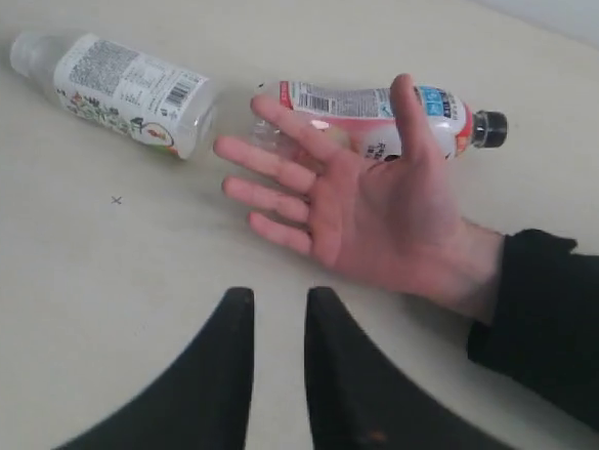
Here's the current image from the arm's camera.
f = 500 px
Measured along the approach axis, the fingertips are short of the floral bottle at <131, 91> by 291 mm.
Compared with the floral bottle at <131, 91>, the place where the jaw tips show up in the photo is lower.
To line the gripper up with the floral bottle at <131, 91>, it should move 109 mm to the left and 2 mm up.
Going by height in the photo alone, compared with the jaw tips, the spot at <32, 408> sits lower.
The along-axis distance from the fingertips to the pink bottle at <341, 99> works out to 298 mm.
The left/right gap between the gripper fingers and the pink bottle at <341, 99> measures 55 mm to the right.
